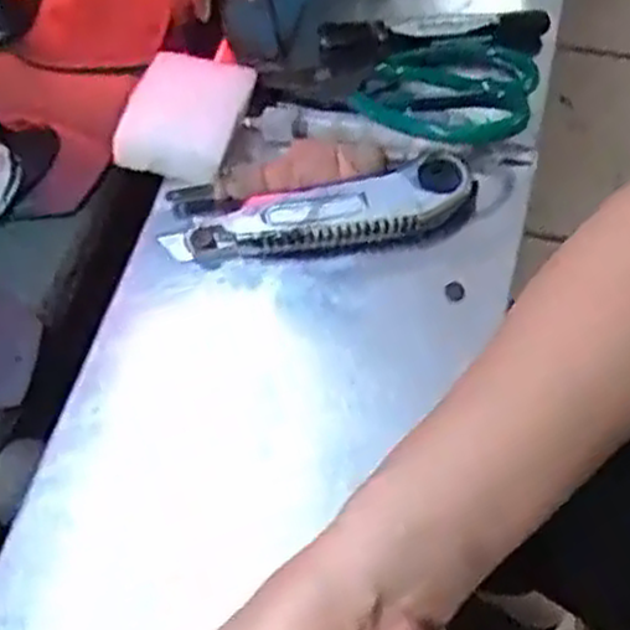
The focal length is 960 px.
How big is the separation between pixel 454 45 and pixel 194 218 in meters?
0.181

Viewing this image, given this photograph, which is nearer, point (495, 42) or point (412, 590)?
point (412, 590)

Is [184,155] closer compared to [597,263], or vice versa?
[597,263]

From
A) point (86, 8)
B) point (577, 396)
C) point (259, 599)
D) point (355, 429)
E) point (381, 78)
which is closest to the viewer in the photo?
point (259, 599)

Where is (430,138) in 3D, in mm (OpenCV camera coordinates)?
(61, -94, 502)

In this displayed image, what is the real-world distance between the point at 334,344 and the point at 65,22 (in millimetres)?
299

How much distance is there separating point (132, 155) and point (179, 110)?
0.035 m

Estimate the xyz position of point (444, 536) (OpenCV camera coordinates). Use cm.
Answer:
(4.6, 7.8, 34.3)

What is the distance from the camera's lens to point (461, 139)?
500 millimetres

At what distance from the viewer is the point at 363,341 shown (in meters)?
0.487

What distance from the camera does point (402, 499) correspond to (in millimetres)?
339

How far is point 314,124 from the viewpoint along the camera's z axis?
508 mm

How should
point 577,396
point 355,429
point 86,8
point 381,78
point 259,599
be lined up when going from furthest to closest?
point 86,8, point 381,78, point 355,429, point 577,396, point 259,599

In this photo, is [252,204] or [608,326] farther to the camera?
[252,204]

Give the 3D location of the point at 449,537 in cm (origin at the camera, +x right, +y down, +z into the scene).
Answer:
(4.8, 7.9, 34.5)

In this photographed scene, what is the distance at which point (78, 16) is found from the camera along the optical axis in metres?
0.626

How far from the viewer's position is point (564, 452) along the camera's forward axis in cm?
36.9

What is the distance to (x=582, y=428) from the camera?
14.53 inches

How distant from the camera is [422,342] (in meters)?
0.488

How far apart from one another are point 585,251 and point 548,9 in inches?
9.39

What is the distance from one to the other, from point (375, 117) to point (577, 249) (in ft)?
0.532

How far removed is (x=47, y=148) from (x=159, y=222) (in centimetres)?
7.9

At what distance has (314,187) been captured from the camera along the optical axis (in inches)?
19.52
